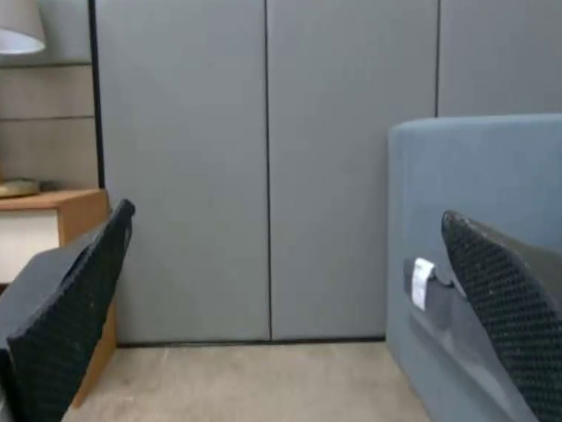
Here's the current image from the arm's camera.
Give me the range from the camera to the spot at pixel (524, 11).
116.0 cm
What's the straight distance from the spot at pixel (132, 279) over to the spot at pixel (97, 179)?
27.5 cm
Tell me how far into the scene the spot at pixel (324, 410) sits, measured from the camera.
90.6 cm
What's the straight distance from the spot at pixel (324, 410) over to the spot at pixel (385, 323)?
42.4 cm
